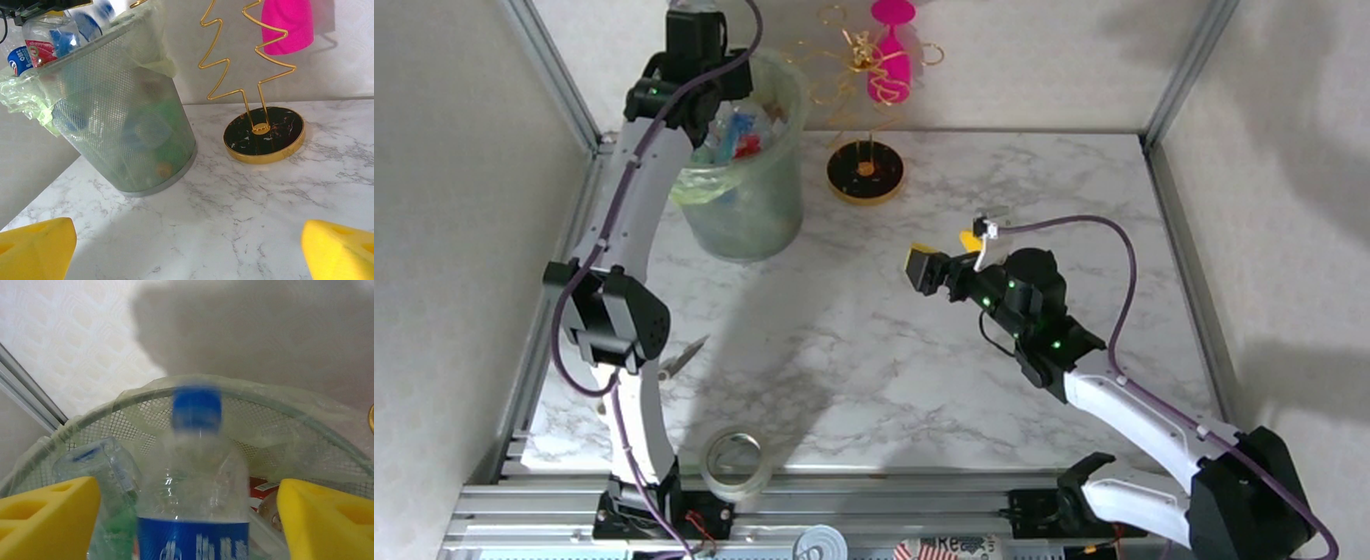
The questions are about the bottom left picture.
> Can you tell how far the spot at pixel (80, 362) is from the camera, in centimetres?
Depth: 35 cm.
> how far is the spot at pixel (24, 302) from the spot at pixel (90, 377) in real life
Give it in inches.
The distance is about 5 in.
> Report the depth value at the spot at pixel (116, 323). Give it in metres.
Depth: 0.27 m.
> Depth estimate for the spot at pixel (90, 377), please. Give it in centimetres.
Maybe 38 cm.
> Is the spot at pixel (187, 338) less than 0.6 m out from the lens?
yes
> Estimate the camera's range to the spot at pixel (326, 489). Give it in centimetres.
Maybe 8 cm.
